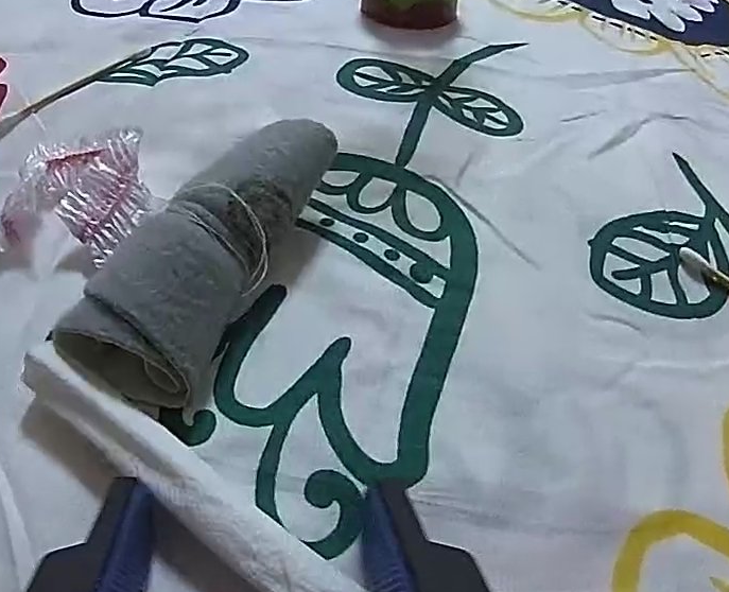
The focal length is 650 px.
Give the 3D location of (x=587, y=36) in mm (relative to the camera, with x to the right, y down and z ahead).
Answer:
(111, -124, 288)

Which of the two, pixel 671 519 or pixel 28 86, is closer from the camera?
pixel 671 519

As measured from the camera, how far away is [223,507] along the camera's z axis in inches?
4.66

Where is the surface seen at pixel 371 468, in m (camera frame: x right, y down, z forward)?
(0.002, 0.036, 0.133)

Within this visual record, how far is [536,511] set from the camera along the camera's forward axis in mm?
130

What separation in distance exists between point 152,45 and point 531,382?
7.96 inches

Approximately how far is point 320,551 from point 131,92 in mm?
178

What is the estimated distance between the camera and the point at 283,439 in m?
0.136

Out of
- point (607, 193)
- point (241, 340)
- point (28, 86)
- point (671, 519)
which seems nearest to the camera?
point (671, 519)

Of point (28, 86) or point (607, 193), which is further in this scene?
point (28, 86)

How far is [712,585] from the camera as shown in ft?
0.392

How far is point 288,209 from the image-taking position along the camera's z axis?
6.42 inches

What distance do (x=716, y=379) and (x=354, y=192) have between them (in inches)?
4.57

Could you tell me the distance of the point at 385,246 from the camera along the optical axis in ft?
0.581

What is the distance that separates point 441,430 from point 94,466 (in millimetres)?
75

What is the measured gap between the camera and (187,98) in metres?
0.220

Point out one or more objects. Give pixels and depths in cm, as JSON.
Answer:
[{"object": "white cloth", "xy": [214, 511], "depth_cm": 11.7}]

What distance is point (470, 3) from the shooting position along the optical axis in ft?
0.980
